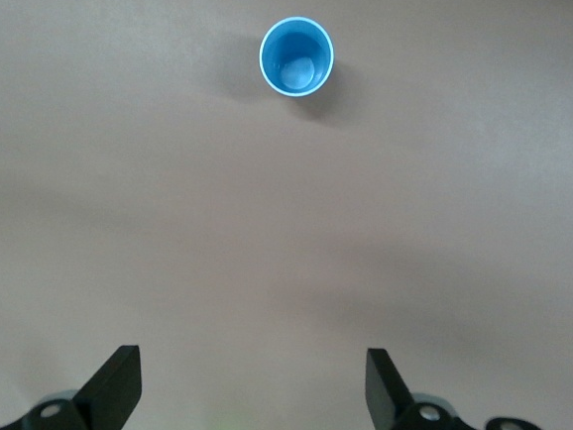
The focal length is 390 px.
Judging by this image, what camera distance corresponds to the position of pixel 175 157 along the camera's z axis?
0.528 m

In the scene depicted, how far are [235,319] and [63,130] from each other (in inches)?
14.26

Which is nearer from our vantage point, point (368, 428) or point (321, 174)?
point (321, 174)

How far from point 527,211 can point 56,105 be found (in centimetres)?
65.9

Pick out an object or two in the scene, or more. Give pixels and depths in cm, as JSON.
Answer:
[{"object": "cup", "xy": [297, 58], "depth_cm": 48.1}]

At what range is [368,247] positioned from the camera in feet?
1.778

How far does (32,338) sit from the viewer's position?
599 millimetres

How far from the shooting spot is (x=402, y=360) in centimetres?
57.3

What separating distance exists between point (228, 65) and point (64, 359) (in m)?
0.521

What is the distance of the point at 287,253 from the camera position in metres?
0.549

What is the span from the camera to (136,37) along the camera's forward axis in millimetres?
494

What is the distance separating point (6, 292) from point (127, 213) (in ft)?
0.792

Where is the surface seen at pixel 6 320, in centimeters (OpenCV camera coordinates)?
(-44.2, 16.7, 59.4)

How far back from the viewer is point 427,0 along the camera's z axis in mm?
481

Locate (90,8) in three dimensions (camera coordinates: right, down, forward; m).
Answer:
(-0.252, -0.266, 0.488)

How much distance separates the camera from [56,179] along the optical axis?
539 millimetres

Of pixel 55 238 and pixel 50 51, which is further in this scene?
pixel 55 238

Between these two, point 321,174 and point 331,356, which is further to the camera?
point 331,356
